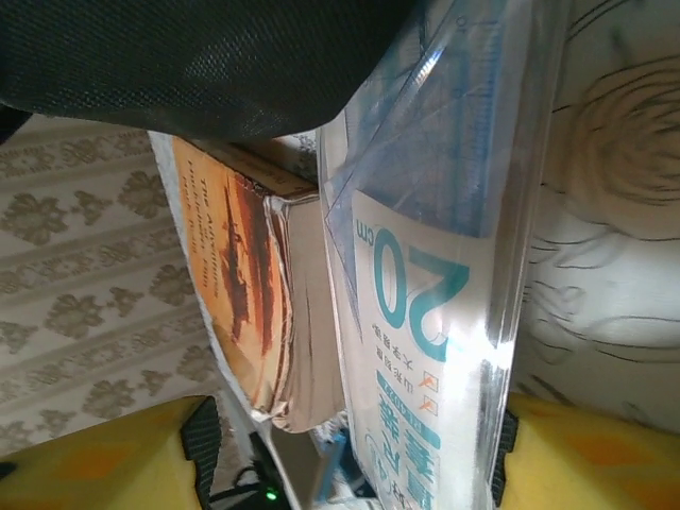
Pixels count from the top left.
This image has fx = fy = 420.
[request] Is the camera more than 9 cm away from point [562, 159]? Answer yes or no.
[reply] no
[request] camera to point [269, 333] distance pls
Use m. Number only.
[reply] 0.163
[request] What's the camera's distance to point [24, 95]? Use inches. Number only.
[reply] 2.7
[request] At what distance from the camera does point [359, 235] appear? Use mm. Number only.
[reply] 108
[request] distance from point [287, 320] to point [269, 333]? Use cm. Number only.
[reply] 2.1
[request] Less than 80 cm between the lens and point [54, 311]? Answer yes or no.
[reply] yes
